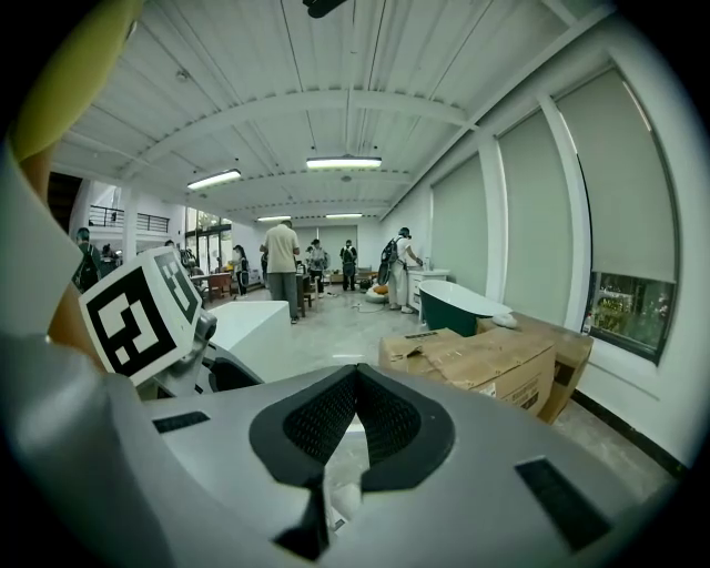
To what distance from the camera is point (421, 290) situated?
2.038 meters

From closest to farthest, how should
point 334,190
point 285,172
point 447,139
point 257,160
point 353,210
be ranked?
point 447,139 < point 257,160 < point 285,172 < point 334,190 < point 353,210

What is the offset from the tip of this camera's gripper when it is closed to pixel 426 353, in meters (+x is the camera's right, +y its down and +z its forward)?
(0.266, 0.206, 0.453)

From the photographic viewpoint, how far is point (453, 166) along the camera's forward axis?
2.186 metres

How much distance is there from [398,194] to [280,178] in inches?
116.49

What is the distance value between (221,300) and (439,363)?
5.495 meters

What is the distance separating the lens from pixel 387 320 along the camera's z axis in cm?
269.1

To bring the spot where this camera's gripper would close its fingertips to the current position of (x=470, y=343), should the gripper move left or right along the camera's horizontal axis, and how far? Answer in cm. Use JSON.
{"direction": "right", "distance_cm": 45.5}

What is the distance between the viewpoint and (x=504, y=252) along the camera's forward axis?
4.806 ft

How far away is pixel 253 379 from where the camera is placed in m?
0.164

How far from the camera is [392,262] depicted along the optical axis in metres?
2.999

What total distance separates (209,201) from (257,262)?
2.477m

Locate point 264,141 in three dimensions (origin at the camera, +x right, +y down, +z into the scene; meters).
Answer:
(-1.393, -2.160, 1.897)

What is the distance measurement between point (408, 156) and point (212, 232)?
625.3 centimetres

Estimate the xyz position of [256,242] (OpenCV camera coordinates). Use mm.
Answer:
(-3412, -1396, 5169)

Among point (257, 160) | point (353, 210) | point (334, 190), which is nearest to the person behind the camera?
point (257, 160)

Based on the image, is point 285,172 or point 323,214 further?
point 323,214

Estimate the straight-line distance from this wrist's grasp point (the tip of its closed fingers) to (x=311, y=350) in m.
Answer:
1.890

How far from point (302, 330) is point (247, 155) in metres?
3.071

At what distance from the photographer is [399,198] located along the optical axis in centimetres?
406.2

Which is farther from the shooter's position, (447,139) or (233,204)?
(233,204)

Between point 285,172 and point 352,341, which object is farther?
point 285,172

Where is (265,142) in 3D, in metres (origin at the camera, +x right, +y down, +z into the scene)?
(-1.390, -2.164, 1.929)

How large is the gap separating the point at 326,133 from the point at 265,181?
182.9 centimetres

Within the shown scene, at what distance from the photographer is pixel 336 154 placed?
2488 mm

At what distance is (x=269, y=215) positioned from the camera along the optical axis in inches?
188.26

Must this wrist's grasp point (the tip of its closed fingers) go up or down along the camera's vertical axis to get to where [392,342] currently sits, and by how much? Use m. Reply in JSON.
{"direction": "down", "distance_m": 0.328}
